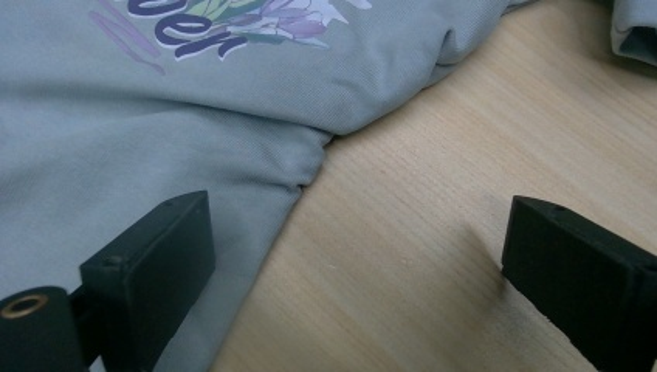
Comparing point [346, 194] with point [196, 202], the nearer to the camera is point [196, 202].
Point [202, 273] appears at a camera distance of 3.1 in.
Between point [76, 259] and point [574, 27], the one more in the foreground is point [76, 259].
